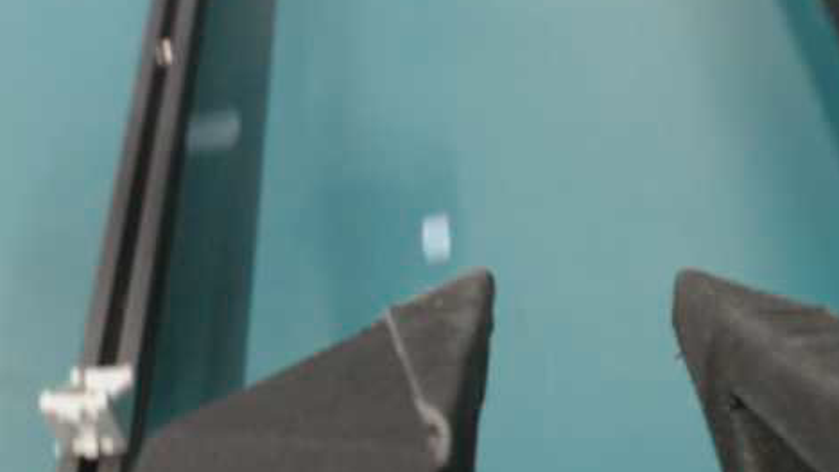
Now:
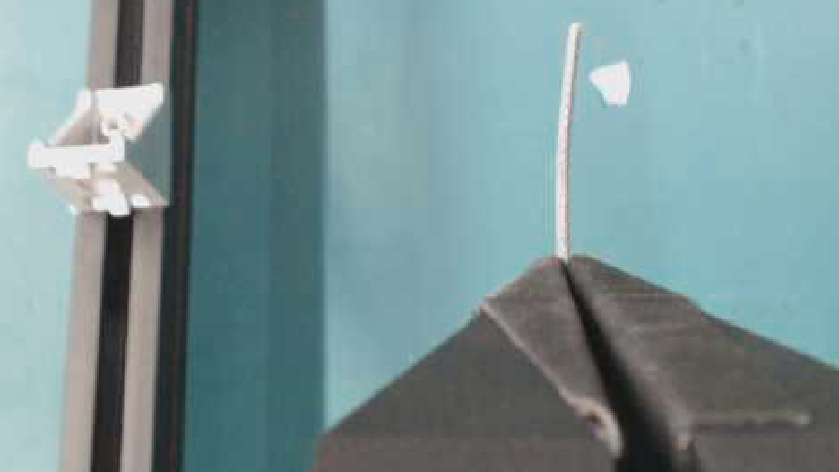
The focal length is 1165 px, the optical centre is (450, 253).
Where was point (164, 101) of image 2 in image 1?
[131, 380]
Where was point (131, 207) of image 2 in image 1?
[100, 451]
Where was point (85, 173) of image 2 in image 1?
[76, 417]
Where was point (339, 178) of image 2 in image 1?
hidden
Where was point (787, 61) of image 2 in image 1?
[570, 386]
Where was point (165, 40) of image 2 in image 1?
[136, 342]
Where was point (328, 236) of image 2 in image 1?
out of view
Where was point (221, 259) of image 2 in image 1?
out of view
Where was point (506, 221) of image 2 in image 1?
out of view
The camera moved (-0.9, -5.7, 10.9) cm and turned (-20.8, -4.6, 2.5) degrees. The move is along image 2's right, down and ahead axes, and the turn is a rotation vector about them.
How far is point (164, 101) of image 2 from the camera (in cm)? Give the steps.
Match in image 1: (131, 380)
Lens distortion: small
Corrected for the turn = (131, 380) rotated by (20.8, 4.6, -2.5) degrees = (220, -36)
Parallax in y = -36 - 101 = -137 px
Pixels from centre = -36 - 253 = -289 px
Depth = (focal length · move down - pixels from centre · move ahead) / parallax = (1165 · (-5.7) - (-289) · 10.9) / (-137) = (-6640.5 - (-3150.1)) / (-137) = -3490.4 / (-137) = 25.5 cm
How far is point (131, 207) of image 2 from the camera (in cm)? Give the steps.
Match in image 1: (100, 451)
Lens distortion: small
Corrected for the turn = (100, 451) rotated by (20.8, 4.6, -2.5) degrees = (199, 36)
Parallax in y = 36 - 207 = -171 px
Pixels from centre = 36 - 253 = -217 px
Depth = (focal length · move down - pixels from centre · move ahead) / parallax = (1165 · (-5.7) - (-217) · 10.9) / (-171) = (-6640.5 - (-2365.3)) / (-171) = -4275.2 / (-171) = 25.0 cm
